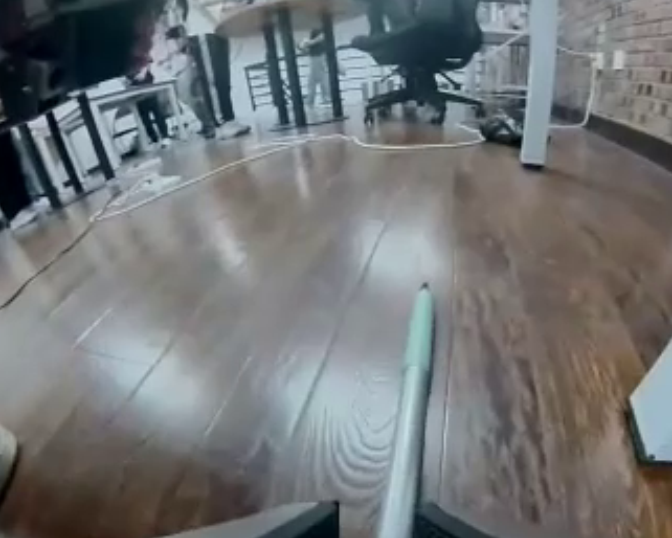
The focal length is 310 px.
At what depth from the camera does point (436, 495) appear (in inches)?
5.49

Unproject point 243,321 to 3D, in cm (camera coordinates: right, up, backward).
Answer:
(-9.7, -5.2, -32.5)

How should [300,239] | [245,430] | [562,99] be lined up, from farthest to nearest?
1. [562,99]
2. [300,239]
3. [245,430]

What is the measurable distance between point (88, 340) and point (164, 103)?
5.76m

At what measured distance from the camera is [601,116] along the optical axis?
3.962 ft

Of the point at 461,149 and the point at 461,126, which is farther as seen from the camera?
the point at 461,126

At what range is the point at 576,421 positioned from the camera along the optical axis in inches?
6.16

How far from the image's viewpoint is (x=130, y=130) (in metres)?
5.37

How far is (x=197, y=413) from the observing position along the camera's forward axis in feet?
0.75

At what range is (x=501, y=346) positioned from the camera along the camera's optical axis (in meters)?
0.23

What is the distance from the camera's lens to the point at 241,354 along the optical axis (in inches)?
11.03

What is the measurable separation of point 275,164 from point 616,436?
107.5 centimetres

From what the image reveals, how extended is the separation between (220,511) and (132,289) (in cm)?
40.2

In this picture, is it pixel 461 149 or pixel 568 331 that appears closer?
pixel 568 331

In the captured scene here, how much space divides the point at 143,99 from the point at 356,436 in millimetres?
6423

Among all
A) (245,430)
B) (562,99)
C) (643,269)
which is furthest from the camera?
(562,99)

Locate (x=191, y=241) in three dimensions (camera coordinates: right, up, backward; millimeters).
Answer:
(-261, 56, -571)

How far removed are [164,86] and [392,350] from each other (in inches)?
233.63

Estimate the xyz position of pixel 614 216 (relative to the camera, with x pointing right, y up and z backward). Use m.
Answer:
(0.454, 0.115, -0.422)

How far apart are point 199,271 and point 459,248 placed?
1.180 feet

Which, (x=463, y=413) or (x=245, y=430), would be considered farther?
(x=245, y=430)

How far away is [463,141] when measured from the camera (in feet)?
3.31

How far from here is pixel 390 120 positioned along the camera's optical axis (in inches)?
66.97
